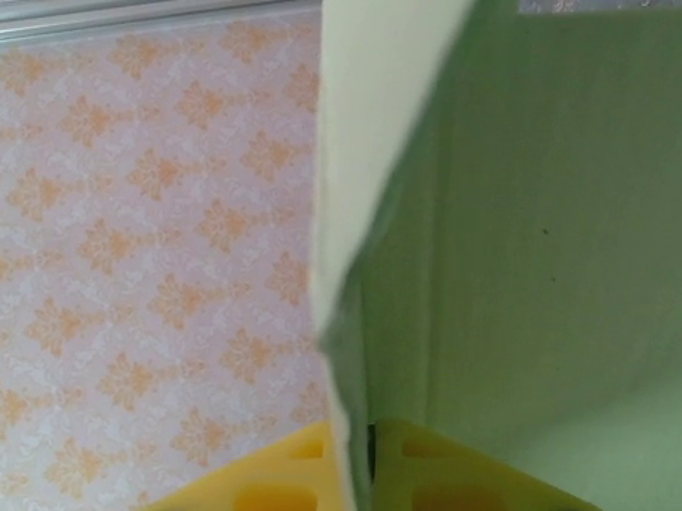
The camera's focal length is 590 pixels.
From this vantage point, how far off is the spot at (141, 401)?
61.3 cm
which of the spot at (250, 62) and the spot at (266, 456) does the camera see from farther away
the spot at (250, 62)
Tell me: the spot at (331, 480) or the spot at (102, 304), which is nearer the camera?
the spot at (331, 480)
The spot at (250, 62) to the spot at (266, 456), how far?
65.1 cm
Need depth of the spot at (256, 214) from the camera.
64.9 cm
